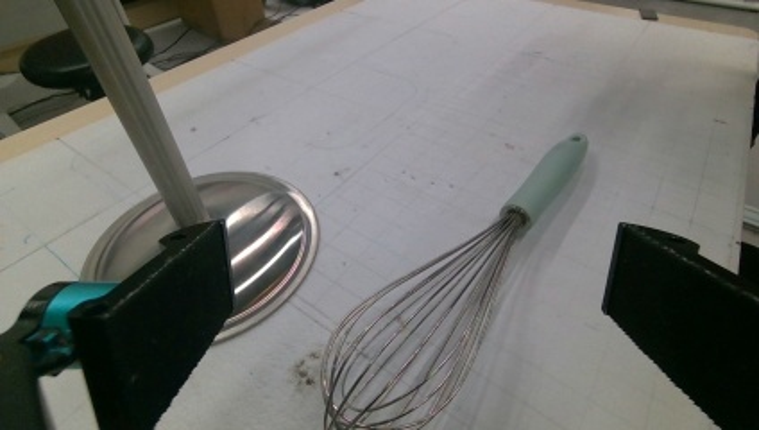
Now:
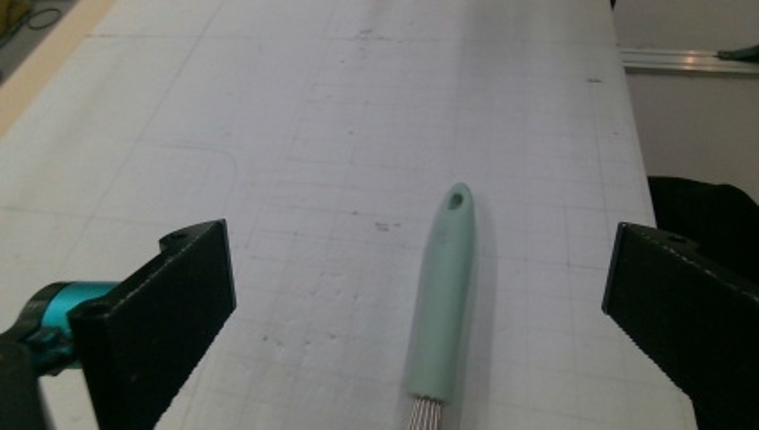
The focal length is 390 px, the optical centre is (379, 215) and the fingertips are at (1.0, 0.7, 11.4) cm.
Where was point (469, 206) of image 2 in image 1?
[584, 144]
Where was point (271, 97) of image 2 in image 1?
[453, 66]
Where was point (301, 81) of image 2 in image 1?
[478, 64]
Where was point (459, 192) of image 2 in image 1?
[578, 137]
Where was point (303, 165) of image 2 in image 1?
[463, 102]
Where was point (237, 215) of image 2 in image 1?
[407, 112]
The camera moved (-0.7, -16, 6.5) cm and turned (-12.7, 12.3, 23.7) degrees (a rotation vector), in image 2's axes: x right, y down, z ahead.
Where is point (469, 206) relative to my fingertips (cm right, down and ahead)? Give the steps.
Same point in image 1: (584, 144)
Lens distortion: small
Corrected for the turn = (584, 144) rotated by (12.7, -12.3, -23.7) degrees = (439, -2)
Shift in y = -2 − 206 = -208 px
Pixels from centre = -2 − 215 = -217 px
Depth = (focal length × move down − pixels from centre × move ahead) ÷ shift = (390 × (-16) − (-217) × 6.5) ÷ (-208) = (-6240 − (-1410.5)) ÷ (-208) = -4829.5 ÷ (-208) = 23.2 cm
Right of the camera = (x − centre x) × depth ÷ focal length = (469 − 379) × 23.2 ÷ 390 = 5.4 cm
Down from the camera = (y − centre y) × depth ÷ focal length = (206 − 215) × 23.2 ÷ 390 = -0.5 cm
From the fingertips = (right, down, depth) − fingertips = (5.4, -0.5, 23.2) − (1.0, 0.7, 11.4) = (4.4, -1.2, 11.8) cm
Between the fingers? no
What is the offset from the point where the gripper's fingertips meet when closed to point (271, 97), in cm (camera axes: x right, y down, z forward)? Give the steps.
Same point in image 1: (453, 66)
Lens distortion: small
Corrected for the turn = (453, 66) rotated by (12.7, -12.3, -23.7) degrees = (281, -44)
Shift in y = -44 − 97 = -141 px
Pixels from centre = -44 − 215 = -259 px
Depth = (focal length × move down − pixels from centre × move ahead) ÷ shift = (390 × (-16) − (-259) × 6.5) ÷ (-141) = (-6240 − (-1683.5)) ÷ (-141) = -4556.5 ÷ (-141) = 32.3 cm
Right of the camera = (x − centre x) × depth ÷ focal length = (271 − 379) × 32.3 ÷ 390 = -8.9 cm
Down from the camera = (y − centre y) × depth ÷ focal length = (97 − 215) × 32.3 ÷ 390 = -9.8 cm
From the fingertips = (right, down, depth) − fingertips = (-8.9, -9.8, 32.3) − (1.0, 0.7, 11.4) = (-9.9, -10.5, 20.9) cm
Between the fingers? no
